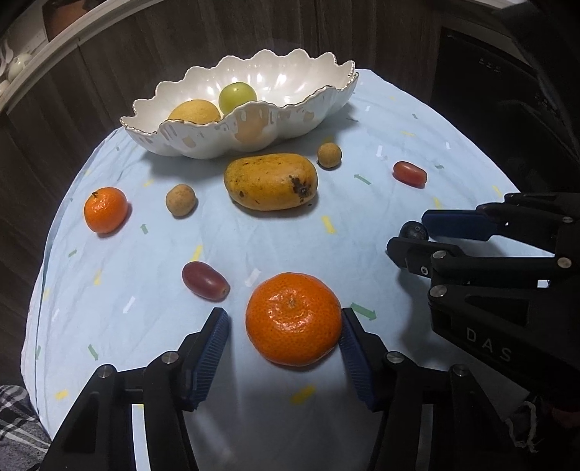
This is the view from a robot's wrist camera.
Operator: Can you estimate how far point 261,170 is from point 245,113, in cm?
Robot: 4.5 cm.
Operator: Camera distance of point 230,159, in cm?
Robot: 21.9 cm.
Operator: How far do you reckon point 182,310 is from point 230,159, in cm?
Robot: 15.2 cm.
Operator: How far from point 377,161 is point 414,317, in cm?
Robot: 14.2 cm.
